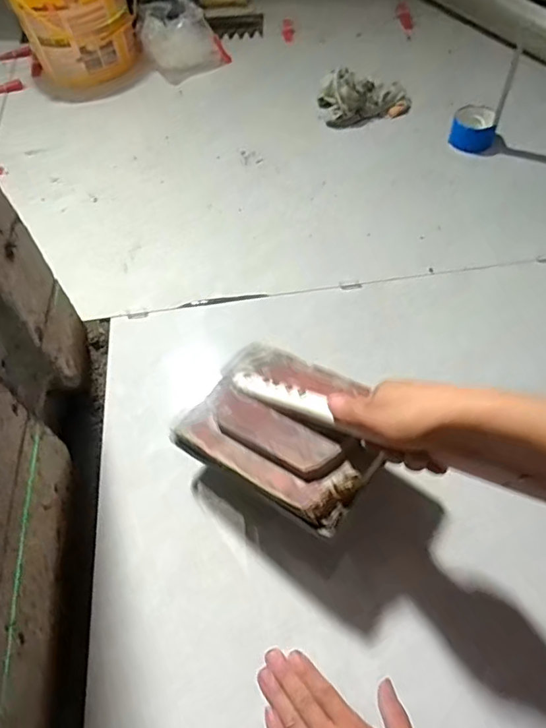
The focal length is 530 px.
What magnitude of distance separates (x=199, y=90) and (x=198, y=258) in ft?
1.498

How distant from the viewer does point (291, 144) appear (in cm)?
97.0

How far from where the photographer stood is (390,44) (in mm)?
1118

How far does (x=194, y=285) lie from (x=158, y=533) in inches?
14.73

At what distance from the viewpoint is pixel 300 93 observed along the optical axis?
1040mm

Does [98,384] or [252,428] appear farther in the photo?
[98,384]

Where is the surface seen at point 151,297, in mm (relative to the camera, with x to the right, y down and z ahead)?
(-186, -102, 802)

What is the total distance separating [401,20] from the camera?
1.141 metres

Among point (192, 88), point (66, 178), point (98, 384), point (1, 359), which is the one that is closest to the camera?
point (1, 359)

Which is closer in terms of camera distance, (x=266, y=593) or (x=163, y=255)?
(x=266, y=593)

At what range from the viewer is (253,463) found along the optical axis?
53.3 centimetres

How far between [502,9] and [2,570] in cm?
132.8

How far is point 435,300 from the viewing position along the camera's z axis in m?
0.754

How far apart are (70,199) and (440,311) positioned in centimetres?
65.6

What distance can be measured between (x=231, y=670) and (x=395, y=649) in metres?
0.169

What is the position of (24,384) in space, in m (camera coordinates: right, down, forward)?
(-0.265, 0.022, 0.559)

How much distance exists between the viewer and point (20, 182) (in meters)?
0.957

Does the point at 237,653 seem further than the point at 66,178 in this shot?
No

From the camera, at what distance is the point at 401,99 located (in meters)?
0.976

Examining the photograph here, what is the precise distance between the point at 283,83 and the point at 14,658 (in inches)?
41.56

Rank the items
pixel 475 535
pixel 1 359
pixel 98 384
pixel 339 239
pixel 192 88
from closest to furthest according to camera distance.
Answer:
1. pixel 1 359
2. pixel 475 535
3. pixel 98 384
4. pixel 339 239
5. pixel 192 88

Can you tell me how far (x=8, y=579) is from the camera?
18.95 inches

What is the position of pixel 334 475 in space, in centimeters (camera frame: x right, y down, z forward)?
(5.9, 10.7, 50.2)
